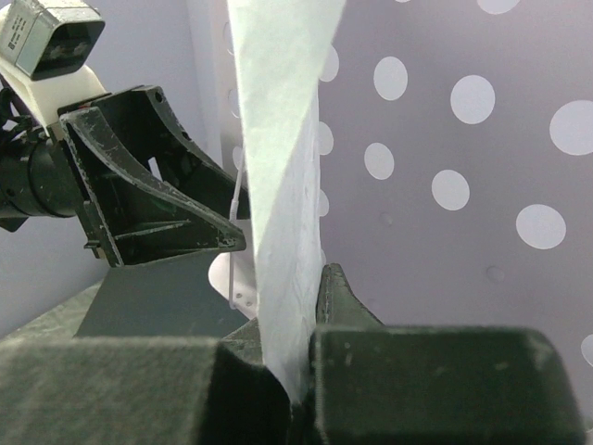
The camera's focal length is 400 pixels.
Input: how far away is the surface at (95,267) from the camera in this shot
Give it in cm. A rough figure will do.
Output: about 95 centimeters
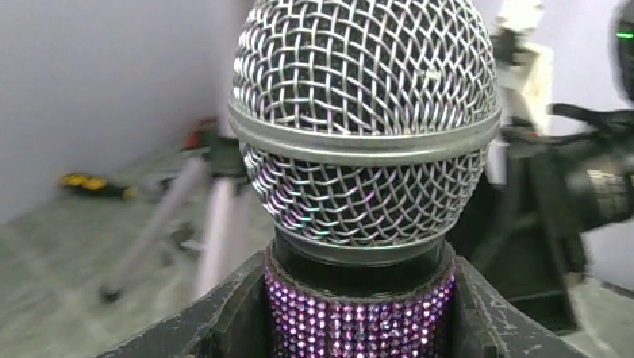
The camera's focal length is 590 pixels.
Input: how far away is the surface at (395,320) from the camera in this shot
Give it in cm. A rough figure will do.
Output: about 10 centimeters
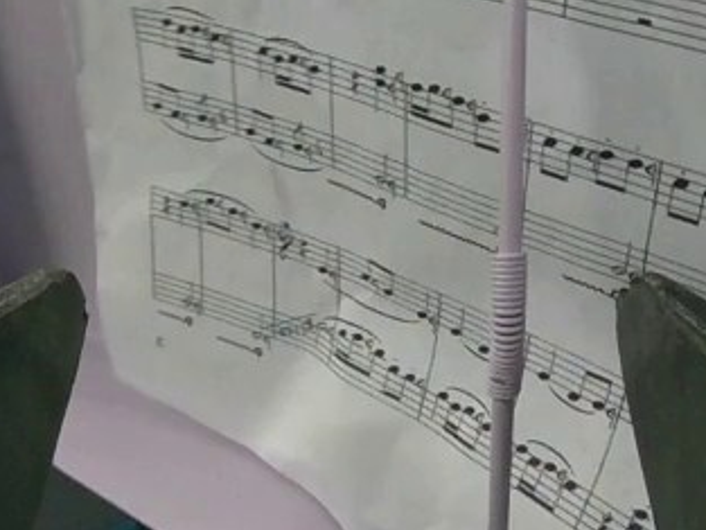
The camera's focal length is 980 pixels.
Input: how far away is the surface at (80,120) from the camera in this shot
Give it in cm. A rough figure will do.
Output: about 23 centimeters
